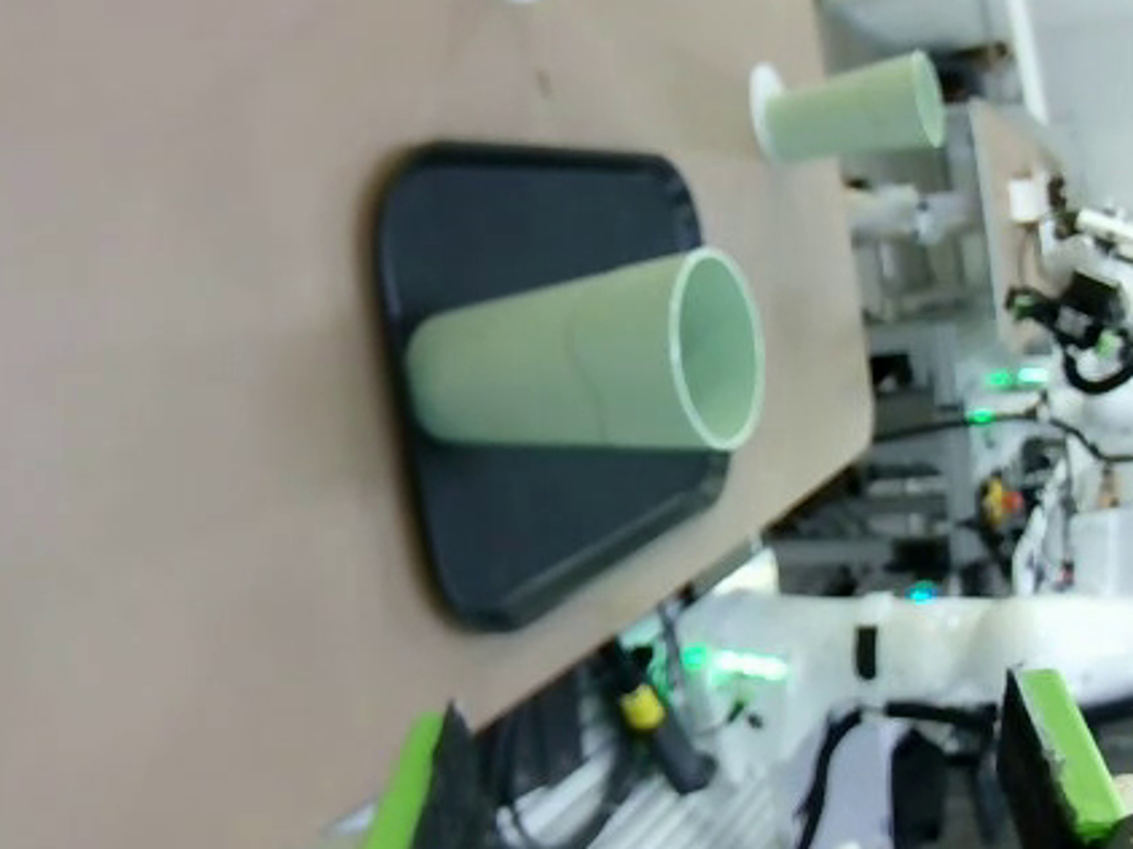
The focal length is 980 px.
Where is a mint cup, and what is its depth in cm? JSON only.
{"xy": [637, 355], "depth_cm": 39.1}
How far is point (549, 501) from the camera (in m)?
0.568
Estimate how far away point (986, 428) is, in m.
2.196
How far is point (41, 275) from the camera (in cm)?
30.9
